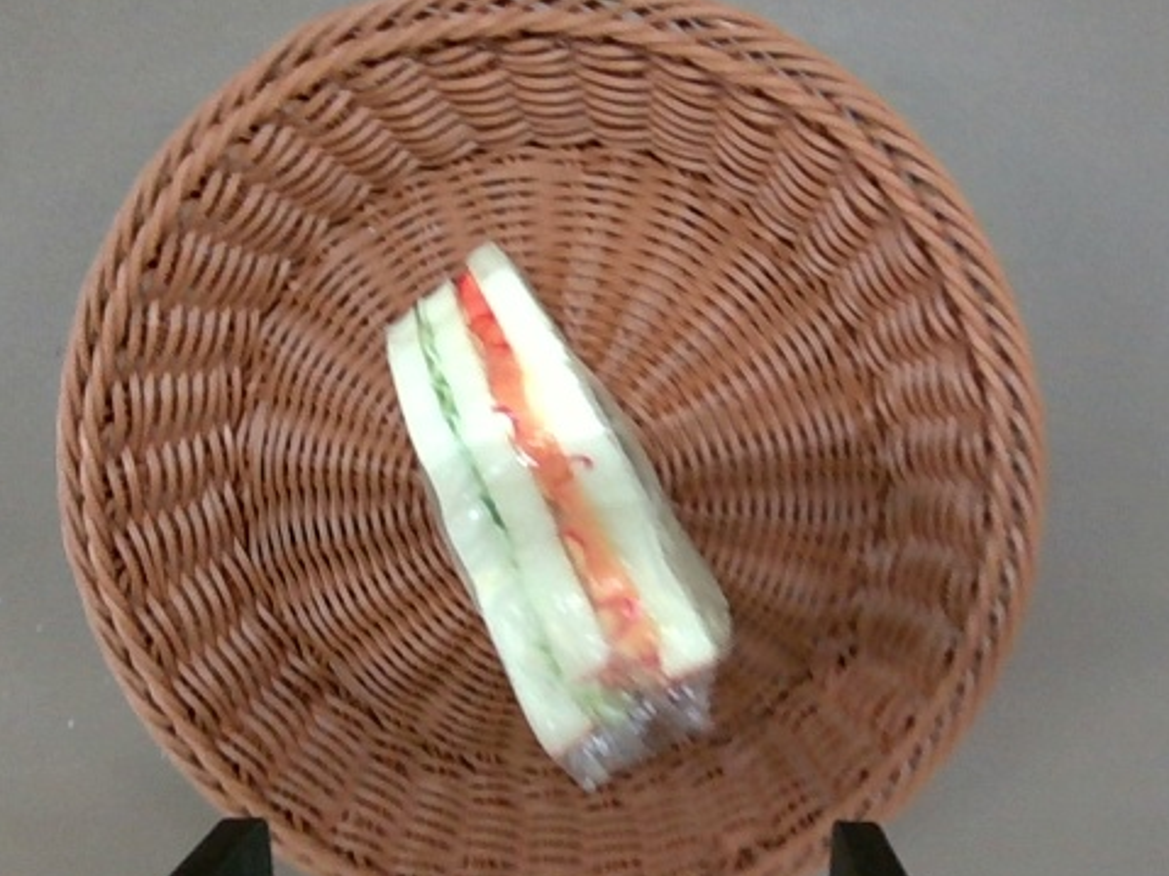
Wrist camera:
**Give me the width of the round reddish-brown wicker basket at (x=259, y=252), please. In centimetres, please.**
29.1 cm

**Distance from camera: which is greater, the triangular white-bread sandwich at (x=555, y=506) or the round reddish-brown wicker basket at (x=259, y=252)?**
the round reddish-brown wicker basket

